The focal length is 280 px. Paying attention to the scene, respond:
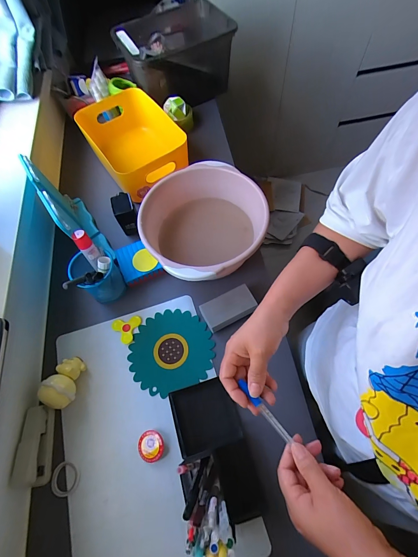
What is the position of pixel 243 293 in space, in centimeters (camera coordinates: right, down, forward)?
(6.9, 3.0, 56.8)

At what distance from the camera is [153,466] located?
48.4cm

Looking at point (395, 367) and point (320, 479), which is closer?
point (395, 367)

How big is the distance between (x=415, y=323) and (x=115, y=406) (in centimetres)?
50.2

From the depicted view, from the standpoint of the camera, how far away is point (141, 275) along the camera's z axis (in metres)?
0.610

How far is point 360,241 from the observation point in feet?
1.233

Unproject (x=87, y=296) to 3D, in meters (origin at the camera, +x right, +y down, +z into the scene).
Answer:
(-0.276, 0.041, 0.633)

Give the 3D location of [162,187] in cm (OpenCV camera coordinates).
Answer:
(-10.4, -20.4, 62.4)

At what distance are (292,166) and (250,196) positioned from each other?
125.9cm

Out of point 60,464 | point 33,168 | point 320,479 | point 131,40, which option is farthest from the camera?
point 131,40

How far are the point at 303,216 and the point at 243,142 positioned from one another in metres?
0.495

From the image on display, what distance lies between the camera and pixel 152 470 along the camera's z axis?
482mm

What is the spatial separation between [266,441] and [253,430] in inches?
1.09

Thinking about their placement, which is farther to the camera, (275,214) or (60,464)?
(275,214)

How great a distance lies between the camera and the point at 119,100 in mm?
762

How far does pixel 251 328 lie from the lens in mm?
371

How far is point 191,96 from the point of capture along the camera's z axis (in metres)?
0.918

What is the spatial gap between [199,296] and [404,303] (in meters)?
0.410

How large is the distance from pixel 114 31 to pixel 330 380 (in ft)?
3.226

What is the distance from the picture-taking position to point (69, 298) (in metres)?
0.639

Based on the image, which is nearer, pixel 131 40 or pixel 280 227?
pixel 131 40

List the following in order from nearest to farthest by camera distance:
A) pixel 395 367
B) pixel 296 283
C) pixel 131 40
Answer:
pixel 395 367
pixel 296 283
pixel 131 40

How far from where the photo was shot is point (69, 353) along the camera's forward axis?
56.5 centimetres
